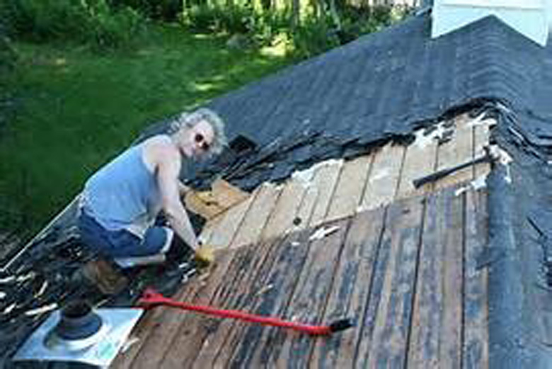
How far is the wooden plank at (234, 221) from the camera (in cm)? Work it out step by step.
Opposite edges: (251, 195), (221, 249)
Real size: about 32.1 cm
Size in the image = sqrt((251 - 221)^2 + (249 - 195)^2) = 62 px
Focal length: about 860 px
Distance = focal length * real size / size in the image = 860 * 32.1 / 62 = 445.3 cm
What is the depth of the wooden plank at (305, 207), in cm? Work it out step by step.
Opposite edges: (308, 179), (305, 227)
Real size: about 23.5 cm
Size in the image = sqrt((308 - 305)^2 + (227 - 179)^2) = 48 px
Distance = focal length * real size / size in the image = 860 * 23.5 / 48 = 421.0 cm
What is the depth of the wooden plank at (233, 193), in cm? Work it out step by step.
Opposite edges: (212, 182), (244, 200)
Real size: about 20.6 cm
Size in the image = sqrt((244 - 212)^2 + (200 - 182)^2) = 37 px
Distance = focal length * real size / size in the image = 860 * 20.6 / 37 = 478.8 cm
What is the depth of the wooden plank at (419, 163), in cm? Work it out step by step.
Opposite edges: (418, 136), (405, 196)
Real size: about 29.2 cm
Size in the image = sqrt((418 - 405)^2 + (196 - 136)^2) = 61 px
Distance = focal length * real size / size in the image = 860 * 29.2 / 61 = 411.7 cm
